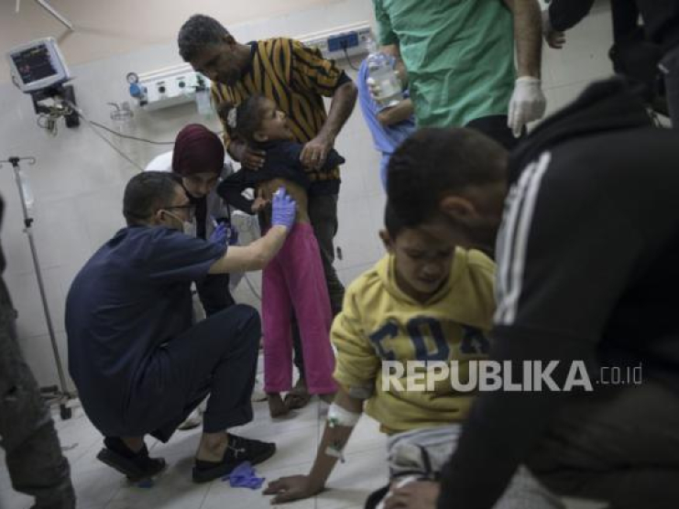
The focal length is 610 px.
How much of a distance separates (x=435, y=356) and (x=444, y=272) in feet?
0.54

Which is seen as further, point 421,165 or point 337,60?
point 337,60

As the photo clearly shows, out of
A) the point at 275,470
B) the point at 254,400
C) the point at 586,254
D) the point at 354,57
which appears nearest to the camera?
the point at 586,254

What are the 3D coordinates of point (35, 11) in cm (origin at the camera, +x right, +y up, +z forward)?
(-174, 139, 346)

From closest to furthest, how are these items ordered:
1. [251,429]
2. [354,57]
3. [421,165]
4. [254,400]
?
[421,165] < [251,429] < [254,400] < [354,57]

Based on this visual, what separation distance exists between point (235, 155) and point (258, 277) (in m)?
1.44

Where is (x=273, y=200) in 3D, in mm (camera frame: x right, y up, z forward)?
(-221, 182, 2036)

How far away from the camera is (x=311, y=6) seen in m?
3.34

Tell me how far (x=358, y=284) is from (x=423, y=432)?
0.31 metres

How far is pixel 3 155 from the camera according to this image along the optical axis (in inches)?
139

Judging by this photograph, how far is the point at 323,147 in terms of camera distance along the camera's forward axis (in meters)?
2.05

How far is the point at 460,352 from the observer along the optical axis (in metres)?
1.17

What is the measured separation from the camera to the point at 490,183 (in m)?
0.88

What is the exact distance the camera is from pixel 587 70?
10.7 ft

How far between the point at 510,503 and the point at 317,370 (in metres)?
1.11

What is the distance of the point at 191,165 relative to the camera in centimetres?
223

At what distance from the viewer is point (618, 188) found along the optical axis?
0.70m

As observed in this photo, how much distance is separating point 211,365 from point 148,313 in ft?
0.81

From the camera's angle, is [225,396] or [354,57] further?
[354,57]

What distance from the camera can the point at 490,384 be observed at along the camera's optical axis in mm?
825

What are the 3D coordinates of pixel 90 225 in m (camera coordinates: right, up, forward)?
(-1.46, 0.17, 3.54)

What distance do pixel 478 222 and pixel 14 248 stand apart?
134 inches

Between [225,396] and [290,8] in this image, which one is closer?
[225,396]
